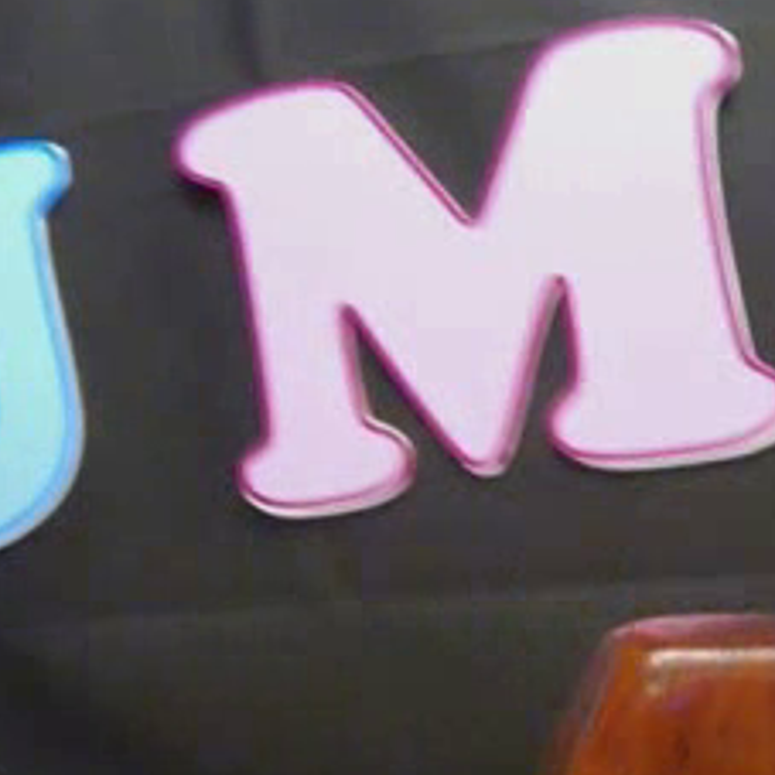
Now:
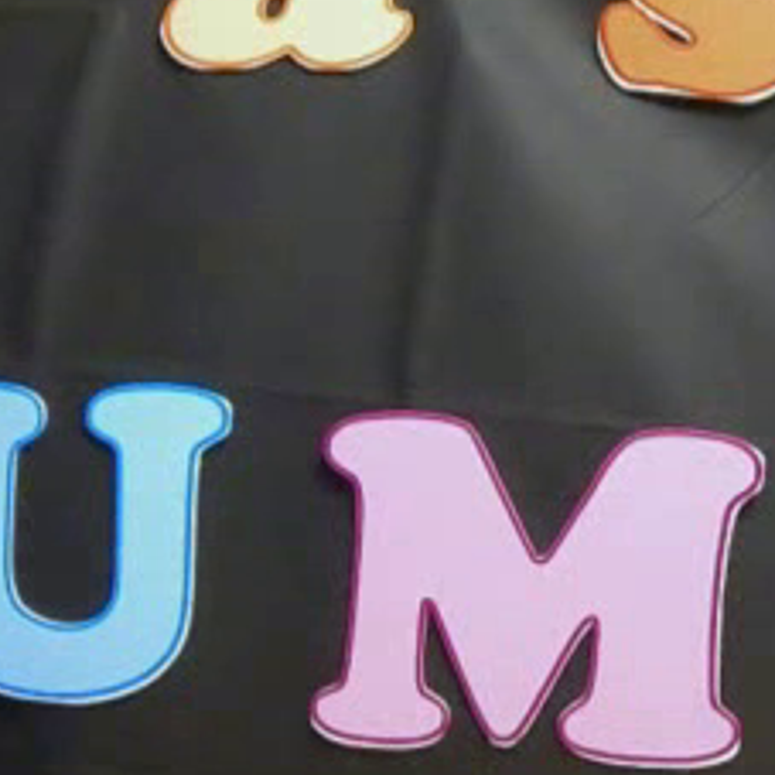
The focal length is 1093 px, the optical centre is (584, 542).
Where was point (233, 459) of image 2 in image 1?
[81, 208]
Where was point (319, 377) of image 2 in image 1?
[156, 87]
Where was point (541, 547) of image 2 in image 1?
[468, 205]
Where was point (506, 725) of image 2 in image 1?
[484, 444]
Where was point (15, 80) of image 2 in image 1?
out of view
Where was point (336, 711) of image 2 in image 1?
[272, 477]
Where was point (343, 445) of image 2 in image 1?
[198, 150]
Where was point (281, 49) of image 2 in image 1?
out of view
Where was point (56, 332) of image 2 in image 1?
out of view
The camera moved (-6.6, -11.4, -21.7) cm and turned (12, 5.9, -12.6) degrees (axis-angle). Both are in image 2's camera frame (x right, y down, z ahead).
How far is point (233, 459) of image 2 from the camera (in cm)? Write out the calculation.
Match in image 1: (81, 208)
Lens distortion: too large to triangulate
Estimated depth ≈ 89.0 cm
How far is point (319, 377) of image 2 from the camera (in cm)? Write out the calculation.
Match in image 1: (156, 87)
Lens distortion: too large to triangulate
Estimated depth ≈ 89.3 cm
